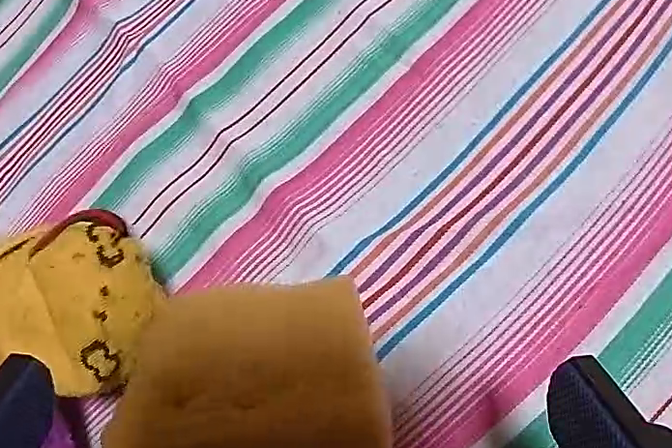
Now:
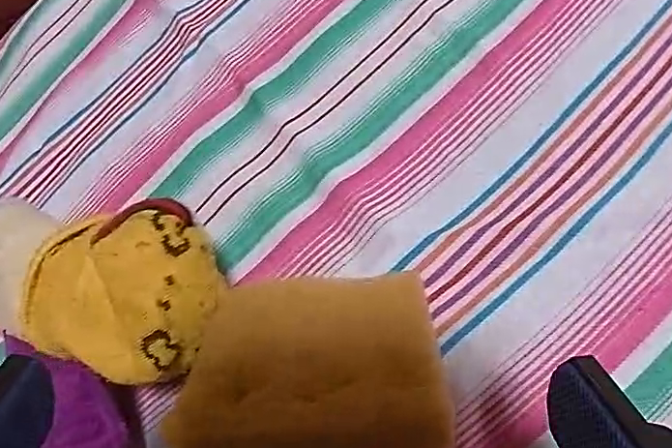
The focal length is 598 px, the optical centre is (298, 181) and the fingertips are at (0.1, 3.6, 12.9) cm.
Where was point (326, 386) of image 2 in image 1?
[264, 394]
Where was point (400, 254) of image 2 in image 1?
[336, 260]
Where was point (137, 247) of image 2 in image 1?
[73, 259]
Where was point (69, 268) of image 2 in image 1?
[9, 281]
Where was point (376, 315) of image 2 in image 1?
[311, 322]
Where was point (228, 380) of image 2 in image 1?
[168, 391]
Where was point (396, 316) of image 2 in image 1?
[331, 323]
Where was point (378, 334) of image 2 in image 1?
[313, 341]
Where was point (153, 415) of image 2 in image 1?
[97, 427]
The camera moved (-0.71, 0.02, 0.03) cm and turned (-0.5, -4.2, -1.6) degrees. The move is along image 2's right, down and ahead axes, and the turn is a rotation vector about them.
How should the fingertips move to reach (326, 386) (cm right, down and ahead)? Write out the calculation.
Match in image 1: (264, 394)
Lens distortion: too large to triangulate
Estimated depth ≈ 13.2 cm
Right of the camera ≈ 0.6 cm
Down from the camera ≈ 4.7 cm
From the fingertips = (right, down, depth) - fingertips = (0.6, 4.7, 13.2) - (0.1, 3.6, 12.9) = (0.5, 1.1, 0.3) cm
If I closed now, would that point be between the fingertips? maybe
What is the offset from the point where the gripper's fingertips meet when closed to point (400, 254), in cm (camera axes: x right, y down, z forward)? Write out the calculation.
Match in image 1: (336, 260)
Lens distortion: too large to triangulate
Estimated depth ≈ 18.8 cm
Right of the camera = (x - centre x) * depth / focal length = (400 - 298) * 18.8 / 598 = 3.2 cm
Down from the camera = (y - centre y) * depth / focal length = (254 - 181) * 18.8 / 598 = 2.3 cm
From the fingertips = (right, down, depth) - fingertips = (3.2, 2.3, 18.8) - (0.1, 3.6, 12.9) = (3.1, -1.3, 5.9) cm
If I closed now, would that point be between the fingertips? no
